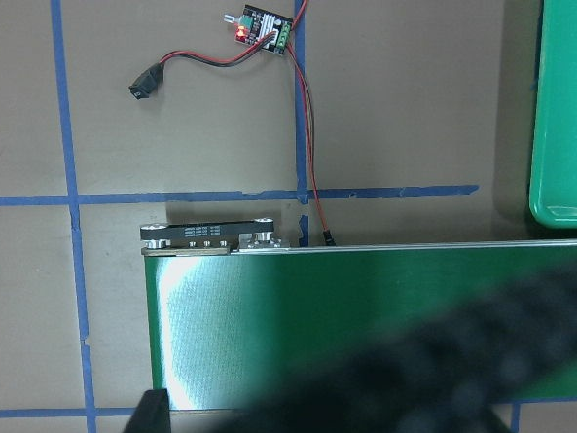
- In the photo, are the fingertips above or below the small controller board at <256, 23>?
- below
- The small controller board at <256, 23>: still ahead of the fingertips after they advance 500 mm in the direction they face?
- no
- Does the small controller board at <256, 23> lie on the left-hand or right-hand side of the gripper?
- left
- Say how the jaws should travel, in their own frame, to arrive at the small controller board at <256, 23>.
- left by 26 mm, up by 232 mm and forward by 311 mm
